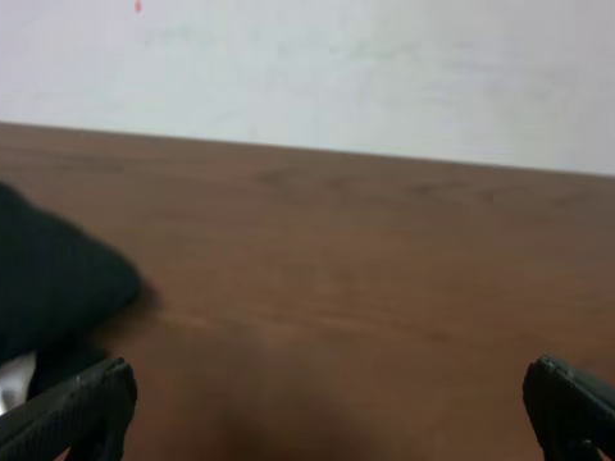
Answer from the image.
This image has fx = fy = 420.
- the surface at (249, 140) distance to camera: 606 millimetres
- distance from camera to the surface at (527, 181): 590 millimetres
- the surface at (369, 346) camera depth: 322 millimetres
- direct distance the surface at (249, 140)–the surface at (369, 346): 383 millimetres
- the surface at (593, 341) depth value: 343 millimetres
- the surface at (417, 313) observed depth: 355 millimetres
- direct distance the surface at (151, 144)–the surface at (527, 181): 537 millimetres
